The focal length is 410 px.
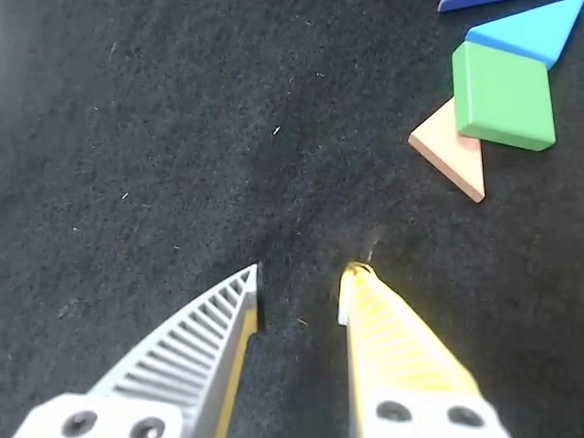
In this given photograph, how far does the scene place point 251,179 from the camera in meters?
0.16

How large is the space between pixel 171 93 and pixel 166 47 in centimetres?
2.3

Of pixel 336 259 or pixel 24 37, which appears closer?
pixel 336 259

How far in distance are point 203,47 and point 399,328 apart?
0.14m

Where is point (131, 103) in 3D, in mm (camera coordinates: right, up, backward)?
(-64, 47, -176)

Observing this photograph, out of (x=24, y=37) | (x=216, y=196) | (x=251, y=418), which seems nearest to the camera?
(x=251, y=418)

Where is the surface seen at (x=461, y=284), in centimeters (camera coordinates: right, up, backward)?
(6.1, -2.4, -14.3)

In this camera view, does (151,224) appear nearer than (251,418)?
No

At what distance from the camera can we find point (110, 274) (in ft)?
0.52

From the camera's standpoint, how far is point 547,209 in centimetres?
14.5

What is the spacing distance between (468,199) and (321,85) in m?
0.07

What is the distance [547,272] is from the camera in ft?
0.46

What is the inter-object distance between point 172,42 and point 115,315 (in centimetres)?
11.6

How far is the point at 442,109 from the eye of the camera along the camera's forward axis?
0.493 ft

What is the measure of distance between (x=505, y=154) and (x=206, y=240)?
0.11 meters

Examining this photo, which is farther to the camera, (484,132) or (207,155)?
(207,155)

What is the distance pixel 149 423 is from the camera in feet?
0.23

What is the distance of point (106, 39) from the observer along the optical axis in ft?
0.61

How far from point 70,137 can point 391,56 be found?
13.7 centimetres

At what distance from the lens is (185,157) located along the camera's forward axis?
16.7cm

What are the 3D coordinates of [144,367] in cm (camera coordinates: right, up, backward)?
(-3.0, -3.3, -8.9)

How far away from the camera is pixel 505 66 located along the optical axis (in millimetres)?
147

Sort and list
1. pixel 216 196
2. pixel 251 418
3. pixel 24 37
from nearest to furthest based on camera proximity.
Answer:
pixel 251 418 < pixel 216 196 < pixel 24 37
